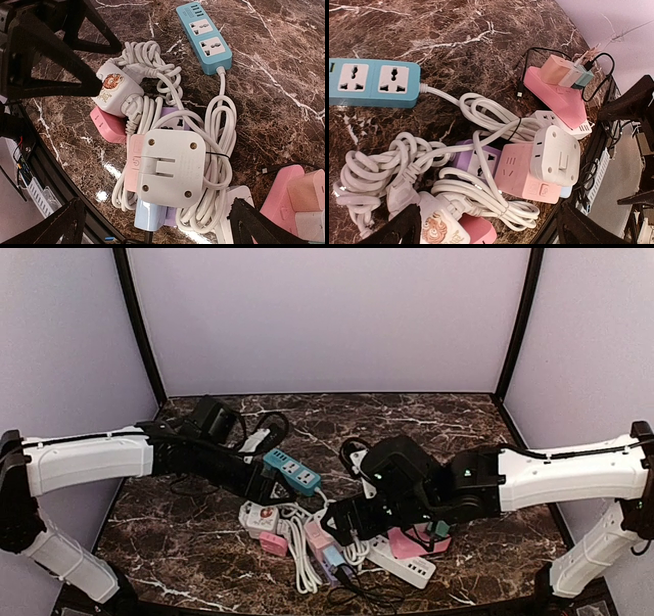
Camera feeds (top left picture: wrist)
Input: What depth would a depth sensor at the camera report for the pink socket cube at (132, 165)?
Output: 166 mm.
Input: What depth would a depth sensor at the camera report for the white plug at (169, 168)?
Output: 139 mm.
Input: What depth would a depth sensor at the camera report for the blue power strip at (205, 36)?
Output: 254 mm.
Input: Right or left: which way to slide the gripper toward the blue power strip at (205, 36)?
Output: Right.
